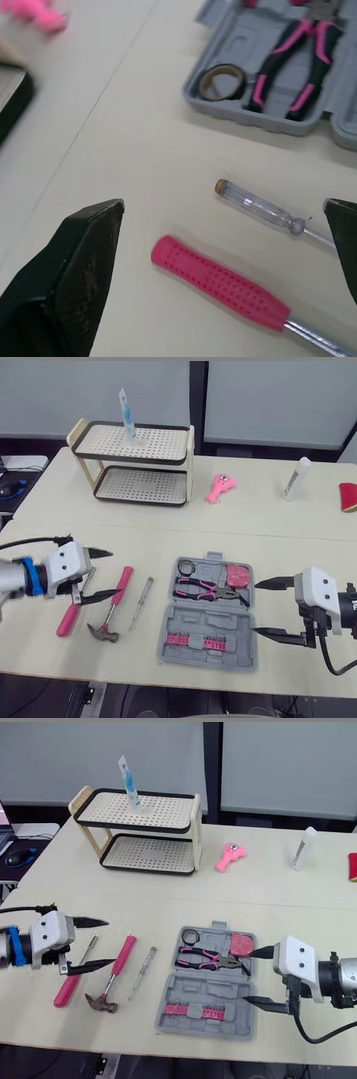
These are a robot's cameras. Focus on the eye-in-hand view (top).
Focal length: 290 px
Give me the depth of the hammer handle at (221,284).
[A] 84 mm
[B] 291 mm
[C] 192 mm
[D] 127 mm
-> C
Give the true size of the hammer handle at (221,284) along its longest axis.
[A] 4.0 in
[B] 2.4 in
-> A
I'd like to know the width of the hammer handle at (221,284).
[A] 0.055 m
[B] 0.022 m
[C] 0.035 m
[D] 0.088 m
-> B
